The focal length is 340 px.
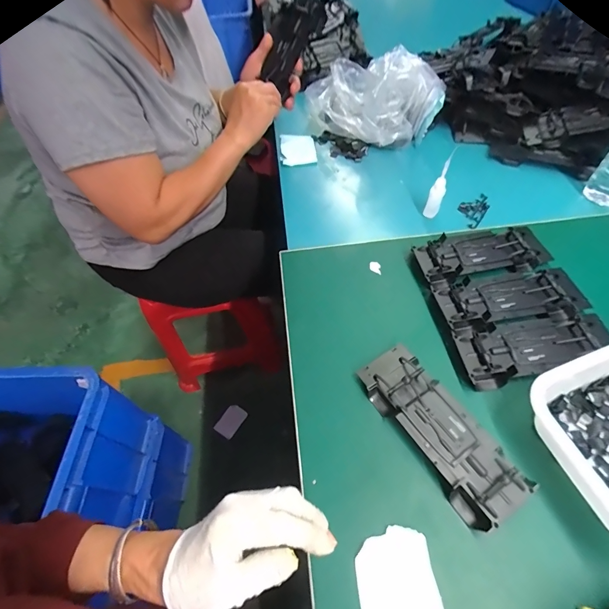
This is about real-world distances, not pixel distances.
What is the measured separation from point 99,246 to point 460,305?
0.635 meters

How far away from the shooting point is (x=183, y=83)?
24.92 inches

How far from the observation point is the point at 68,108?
0.385 m

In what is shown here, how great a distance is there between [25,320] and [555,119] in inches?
68.74

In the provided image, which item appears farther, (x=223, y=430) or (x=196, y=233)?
(x=223, y=430)

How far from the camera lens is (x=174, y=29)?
2.232ft

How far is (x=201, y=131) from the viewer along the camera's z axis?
64.4 cm

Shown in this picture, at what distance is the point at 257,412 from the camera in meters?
1.105

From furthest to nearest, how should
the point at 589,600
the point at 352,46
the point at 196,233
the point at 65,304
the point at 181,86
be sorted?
1. the point at 65,304
2. the point at 352,46
3. the point at 196,233
4. the point at 181,86
5. the point at 589,600

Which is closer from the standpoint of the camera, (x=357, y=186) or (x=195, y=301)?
(x=357, y=186)

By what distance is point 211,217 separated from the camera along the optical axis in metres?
0.748

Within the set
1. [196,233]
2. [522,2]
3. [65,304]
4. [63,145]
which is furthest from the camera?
[65,304]

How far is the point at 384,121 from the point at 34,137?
1.801 ft

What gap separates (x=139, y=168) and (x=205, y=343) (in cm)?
83.2

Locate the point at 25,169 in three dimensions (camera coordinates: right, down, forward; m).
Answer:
(-1.280, -0.620, 1.581)

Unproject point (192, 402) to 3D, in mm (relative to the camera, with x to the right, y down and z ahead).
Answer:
(-381, 333, 1178)

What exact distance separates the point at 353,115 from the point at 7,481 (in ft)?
3.465

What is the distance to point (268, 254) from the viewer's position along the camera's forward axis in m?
0.727

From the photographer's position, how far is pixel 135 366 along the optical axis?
1.237 meters

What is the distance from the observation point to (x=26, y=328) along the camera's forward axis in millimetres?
1308

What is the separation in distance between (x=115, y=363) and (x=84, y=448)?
2.395 feet

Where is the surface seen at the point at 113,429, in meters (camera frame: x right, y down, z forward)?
(-0.375, 0.245, 0.676)

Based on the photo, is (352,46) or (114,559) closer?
(114,559)
